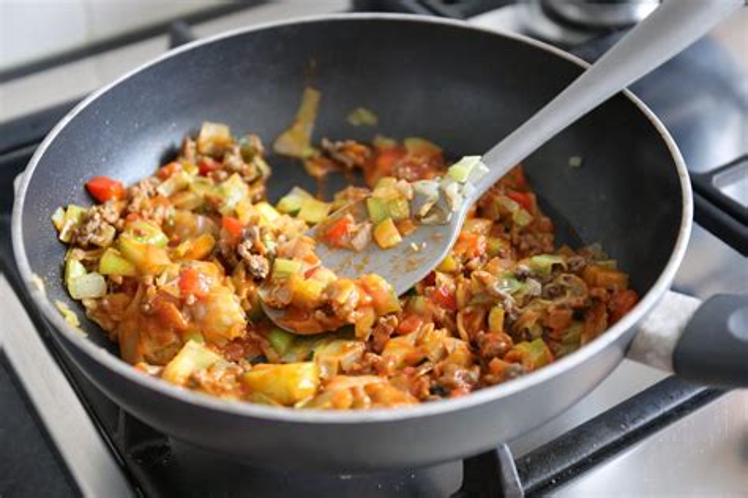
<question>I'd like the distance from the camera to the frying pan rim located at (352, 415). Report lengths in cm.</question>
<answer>49.6 centimeters</answer>
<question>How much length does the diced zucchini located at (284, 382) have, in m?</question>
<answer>0.030 meters</answer>
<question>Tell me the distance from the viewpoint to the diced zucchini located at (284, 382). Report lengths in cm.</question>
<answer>56.3 centimeters</answer>
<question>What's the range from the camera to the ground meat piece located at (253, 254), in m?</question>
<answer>0.644 meters</answer>
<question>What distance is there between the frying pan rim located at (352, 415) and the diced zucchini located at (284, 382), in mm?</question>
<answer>74 millimeters</answer>
